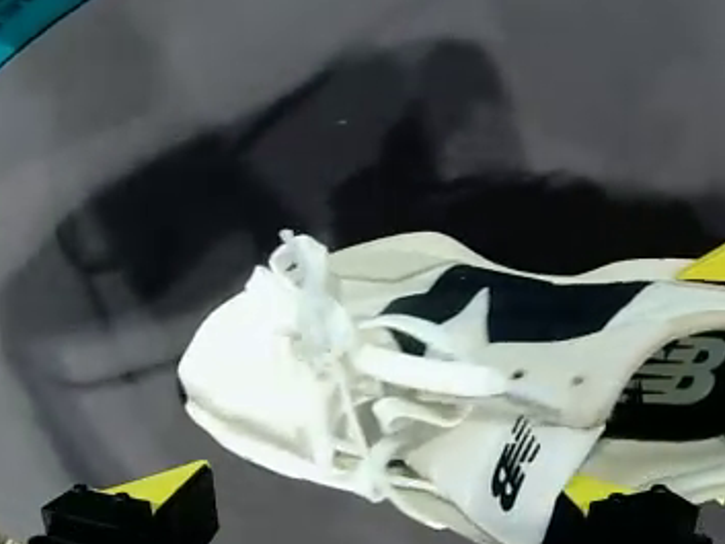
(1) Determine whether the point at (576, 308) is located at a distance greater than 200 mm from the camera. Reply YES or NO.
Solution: NO
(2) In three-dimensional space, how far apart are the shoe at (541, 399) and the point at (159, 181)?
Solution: 250 mm
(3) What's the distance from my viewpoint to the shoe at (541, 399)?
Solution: 101 mm
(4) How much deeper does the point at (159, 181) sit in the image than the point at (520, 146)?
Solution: 61 mm
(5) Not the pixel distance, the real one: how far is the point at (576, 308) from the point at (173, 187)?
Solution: 233 mm
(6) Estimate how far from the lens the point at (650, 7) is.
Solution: 162 mm
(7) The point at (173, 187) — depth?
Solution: 250 mm
